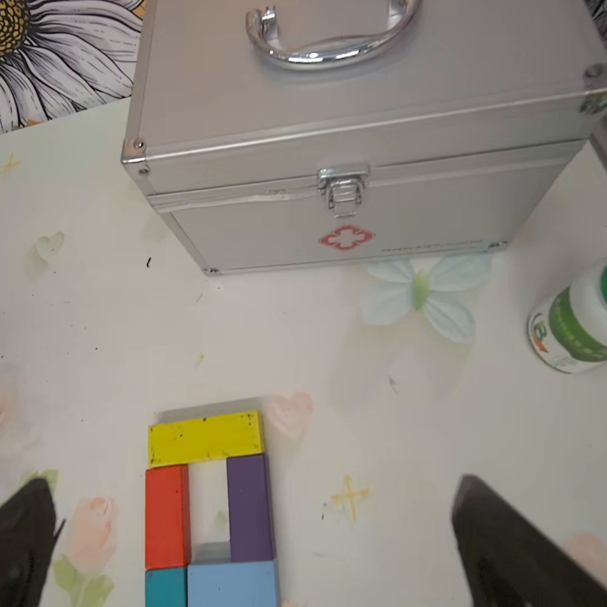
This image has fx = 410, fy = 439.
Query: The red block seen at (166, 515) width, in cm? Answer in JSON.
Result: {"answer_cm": 3.3}
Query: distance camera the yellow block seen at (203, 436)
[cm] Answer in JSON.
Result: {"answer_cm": 31.4}
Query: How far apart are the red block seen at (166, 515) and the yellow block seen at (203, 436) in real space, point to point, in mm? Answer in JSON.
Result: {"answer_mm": 56}
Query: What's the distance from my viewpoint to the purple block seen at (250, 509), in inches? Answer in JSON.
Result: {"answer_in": 11.4}
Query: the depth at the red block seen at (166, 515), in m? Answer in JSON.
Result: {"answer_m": 0.298}
